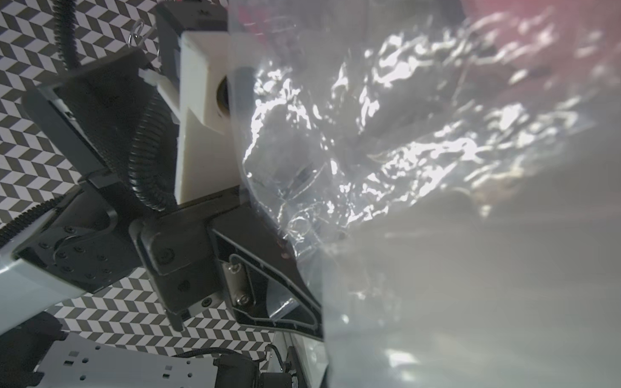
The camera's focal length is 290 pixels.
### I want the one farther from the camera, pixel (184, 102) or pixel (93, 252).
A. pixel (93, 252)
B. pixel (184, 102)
A. pixel (93, 252)

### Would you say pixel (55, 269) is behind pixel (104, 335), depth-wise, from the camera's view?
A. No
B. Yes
A. No

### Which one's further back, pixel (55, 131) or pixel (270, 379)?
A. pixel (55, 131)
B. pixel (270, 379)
B. pixel (270, 379)

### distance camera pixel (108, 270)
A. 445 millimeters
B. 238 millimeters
B. 238 millimeters

